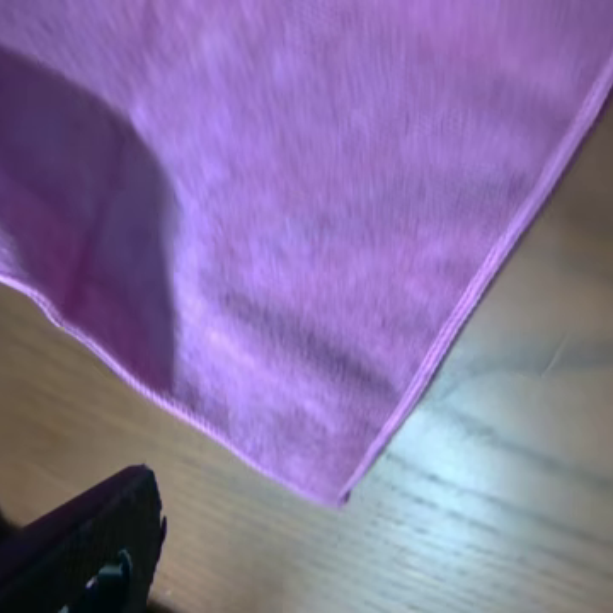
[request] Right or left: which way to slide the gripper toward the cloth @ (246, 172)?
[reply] Left.
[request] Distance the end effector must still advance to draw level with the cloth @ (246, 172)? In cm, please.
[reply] 14 centimetres.
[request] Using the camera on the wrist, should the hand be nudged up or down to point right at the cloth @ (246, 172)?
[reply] Up.
